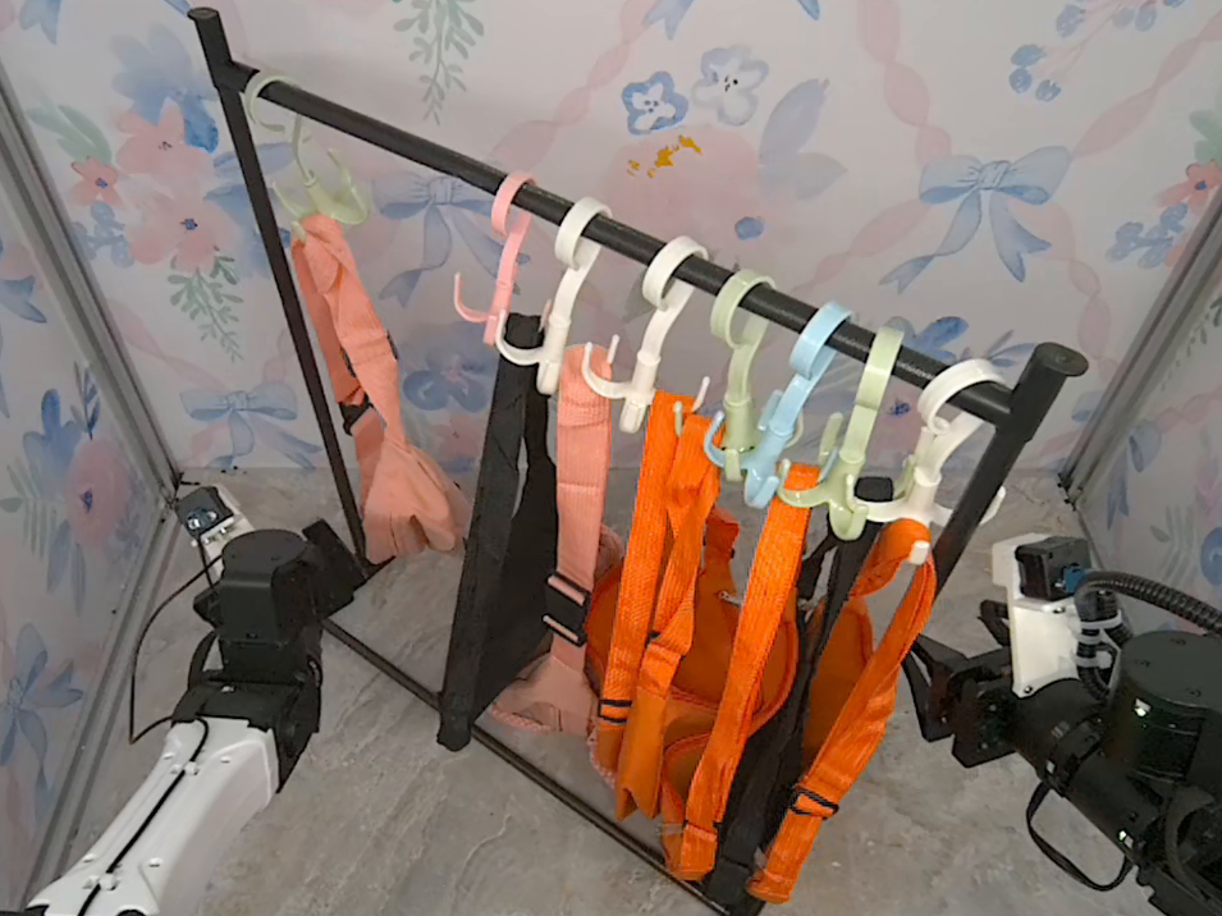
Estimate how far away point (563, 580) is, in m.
0.792
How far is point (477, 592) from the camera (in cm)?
71.9
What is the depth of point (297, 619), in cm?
67.8
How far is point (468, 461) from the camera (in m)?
1.269
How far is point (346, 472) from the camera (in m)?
1.025
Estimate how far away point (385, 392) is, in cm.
83.7
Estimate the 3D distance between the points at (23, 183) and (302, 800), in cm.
65.8
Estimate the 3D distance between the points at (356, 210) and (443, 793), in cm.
54.9
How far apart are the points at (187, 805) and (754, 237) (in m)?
0.806
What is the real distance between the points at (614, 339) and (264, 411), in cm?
69.2
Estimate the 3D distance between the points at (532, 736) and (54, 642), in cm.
51.4
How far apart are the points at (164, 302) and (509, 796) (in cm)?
67.1
